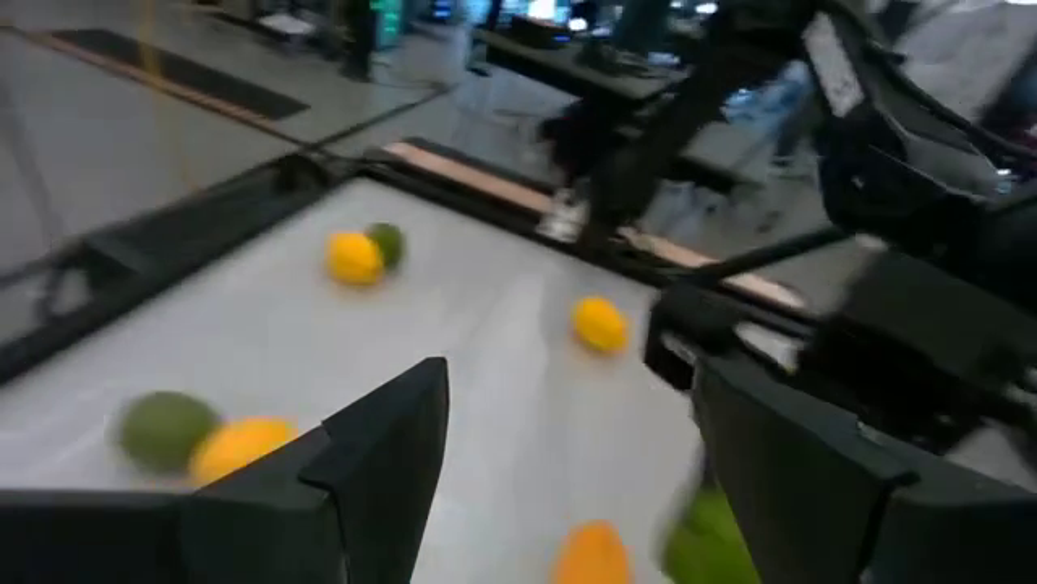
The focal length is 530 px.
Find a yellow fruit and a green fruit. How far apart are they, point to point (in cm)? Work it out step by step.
Yellow fruit: at (250, 437), depth ≈ 33.6 cm
Green fruit: at (167, 422), depth ≈ 33.3 cm
Difference in the image plane ≈ 5.2 cm
Depth difference = 33.6 - 33.3 = 0.3 cm
Distance = sqrt(difference in the image plane^2 + depth difference^2) = sqrt(5.2^2 + 0.3^2) = 5.2 cm
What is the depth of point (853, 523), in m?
0.06
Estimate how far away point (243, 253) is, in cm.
55.2
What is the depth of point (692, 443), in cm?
51.1
